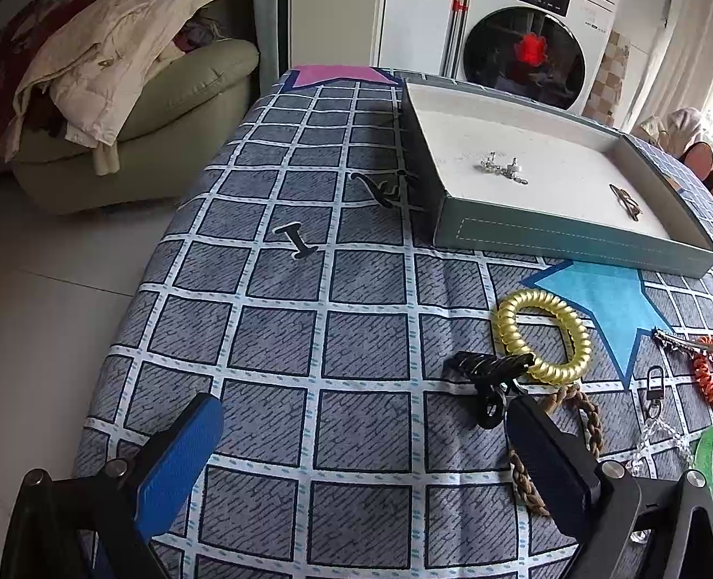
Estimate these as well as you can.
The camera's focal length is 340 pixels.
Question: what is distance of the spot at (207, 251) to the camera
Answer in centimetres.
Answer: Close to 18.4 centimetres.

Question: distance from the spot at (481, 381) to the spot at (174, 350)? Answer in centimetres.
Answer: Around 13.9 centimetres, point to point.

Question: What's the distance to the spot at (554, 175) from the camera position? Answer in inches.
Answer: It's roughly 10.1 inches from the lens.

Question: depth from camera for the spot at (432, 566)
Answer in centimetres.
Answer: Close to 9.2 centimetres.

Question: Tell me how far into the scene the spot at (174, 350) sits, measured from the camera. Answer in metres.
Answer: The depth is 0.144 metres.

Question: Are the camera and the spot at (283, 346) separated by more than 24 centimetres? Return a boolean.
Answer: false

